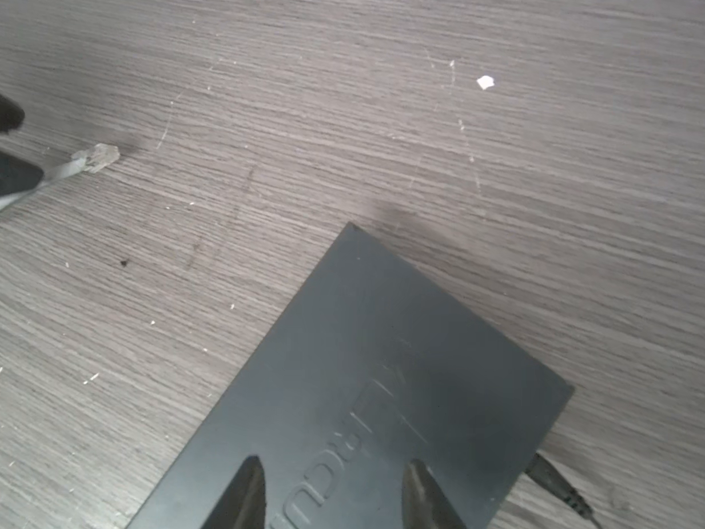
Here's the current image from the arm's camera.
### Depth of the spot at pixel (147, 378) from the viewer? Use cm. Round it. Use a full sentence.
Along the camera's viewing axis, the spot at pixel (147, 378) is 19 cm out.

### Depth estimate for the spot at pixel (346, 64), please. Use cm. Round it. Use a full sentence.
The camera is separated from the spot at pixel (346, 64) by 21 cm.

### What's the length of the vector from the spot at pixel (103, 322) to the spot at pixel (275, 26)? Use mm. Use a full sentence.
The distance of the spot at pixel (103, 322) from the spot at pixel (275, 26) is about 186 mm.

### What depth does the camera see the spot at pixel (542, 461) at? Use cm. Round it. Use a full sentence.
The spot at pixel (542, 461) sits 14 cm from the camera.

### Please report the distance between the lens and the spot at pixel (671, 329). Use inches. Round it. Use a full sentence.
Looking through the camera, the spot at pixel (671, 329) is about 6 in away.

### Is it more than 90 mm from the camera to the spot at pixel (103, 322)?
Yes.

